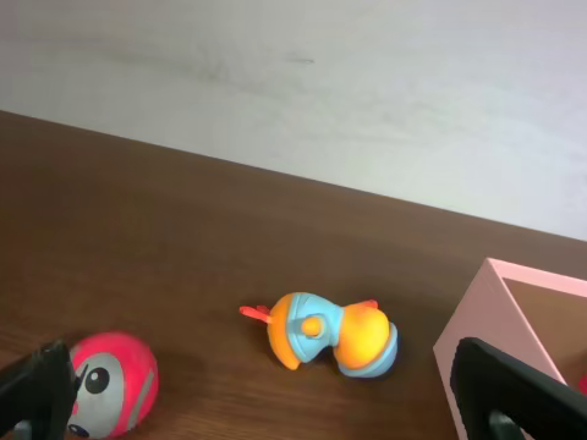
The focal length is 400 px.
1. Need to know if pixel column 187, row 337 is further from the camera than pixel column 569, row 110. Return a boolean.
false
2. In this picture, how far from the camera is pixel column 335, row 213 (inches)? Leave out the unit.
21.5
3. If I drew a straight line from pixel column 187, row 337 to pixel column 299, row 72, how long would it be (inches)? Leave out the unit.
15.6
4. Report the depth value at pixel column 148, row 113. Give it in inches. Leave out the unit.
23.4
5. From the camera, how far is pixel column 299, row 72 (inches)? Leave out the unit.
21.8
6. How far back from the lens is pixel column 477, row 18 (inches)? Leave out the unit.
20.1
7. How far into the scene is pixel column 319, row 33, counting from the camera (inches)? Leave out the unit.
20.8
